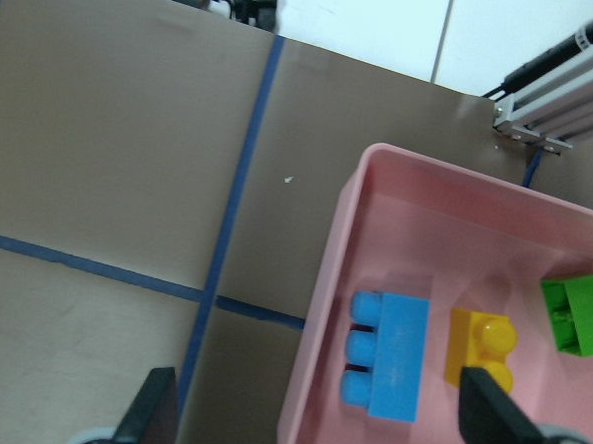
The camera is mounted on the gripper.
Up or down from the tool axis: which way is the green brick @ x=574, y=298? down
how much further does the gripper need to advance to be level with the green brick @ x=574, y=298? ~8.5 inches
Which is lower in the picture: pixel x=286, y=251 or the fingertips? the fingertips
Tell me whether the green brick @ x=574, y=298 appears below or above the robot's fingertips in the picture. above
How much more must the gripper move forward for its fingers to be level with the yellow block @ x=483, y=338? ~7.2 inches
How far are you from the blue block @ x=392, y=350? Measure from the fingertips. ~8.6 inches
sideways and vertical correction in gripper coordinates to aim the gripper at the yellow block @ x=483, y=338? right: 5.3 inches, down: 2.4 inches
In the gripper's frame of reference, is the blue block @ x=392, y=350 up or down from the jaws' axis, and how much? down: 3.0 inches
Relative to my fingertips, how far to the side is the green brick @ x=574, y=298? right: 8.8 inches
